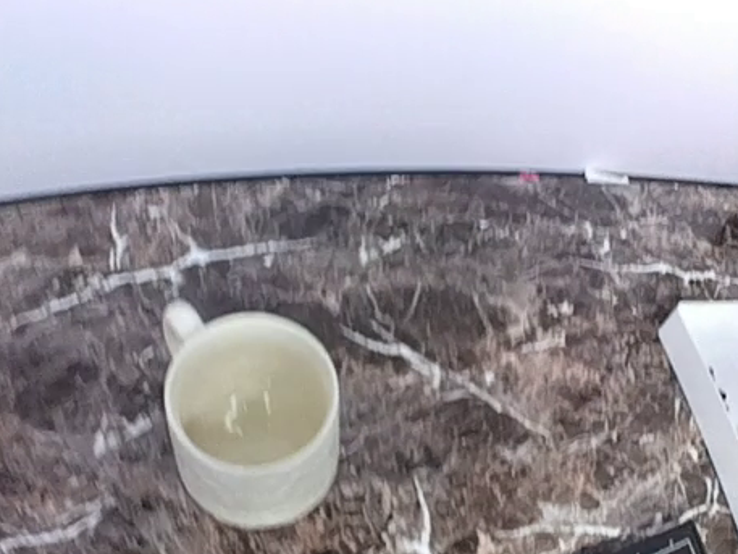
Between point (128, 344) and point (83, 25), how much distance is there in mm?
251

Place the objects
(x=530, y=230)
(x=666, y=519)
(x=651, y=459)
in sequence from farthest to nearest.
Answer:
1. (x=530, y=230)
2. (x=651, y=459)
3. (x=666, y=519)

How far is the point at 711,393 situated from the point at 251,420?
350 mm

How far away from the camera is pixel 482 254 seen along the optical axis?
478mm

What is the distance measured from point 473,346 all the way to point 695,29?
16.67 inches

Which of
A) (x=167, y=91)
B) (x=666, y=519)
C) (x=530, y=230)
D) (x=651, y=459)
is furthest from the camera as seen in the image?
(x=530, y=230)

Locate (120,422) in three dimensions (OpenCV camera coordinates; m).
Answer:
(-0.165, 0.092, 0.331)

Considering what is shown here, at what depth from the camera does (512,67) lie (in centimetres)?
49.3

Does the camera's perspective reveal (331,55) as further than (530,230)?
No

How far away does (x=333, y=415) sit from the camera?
0.873 ft

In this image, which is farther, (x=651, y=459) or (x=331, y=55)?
(x=331, y=55)

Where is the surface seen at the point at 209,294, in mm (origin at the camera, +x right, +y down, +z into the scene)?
(-121, 12, 407)

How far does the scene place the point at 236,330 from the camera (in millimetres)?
297

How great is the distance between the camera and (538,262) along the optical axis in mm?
483

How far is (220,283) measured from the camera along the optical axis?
16.35 inches

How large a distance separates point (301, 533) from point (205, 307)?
7.07 inches

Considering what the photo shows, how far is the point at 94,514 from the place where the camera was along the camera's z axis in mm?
289

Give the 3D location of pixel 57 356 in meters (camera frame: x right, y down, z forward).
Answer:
(-0.224, 0.052, 0.352)

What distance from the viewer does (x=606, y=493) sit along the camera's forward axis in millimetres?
345

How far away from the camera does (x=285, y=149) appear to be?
0.515 meters

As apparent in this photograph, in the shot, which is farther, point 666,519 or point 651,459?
point 651,459

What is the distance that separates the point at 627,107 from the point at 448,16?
0.251m

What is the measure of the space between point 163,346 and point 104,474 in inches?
3.98
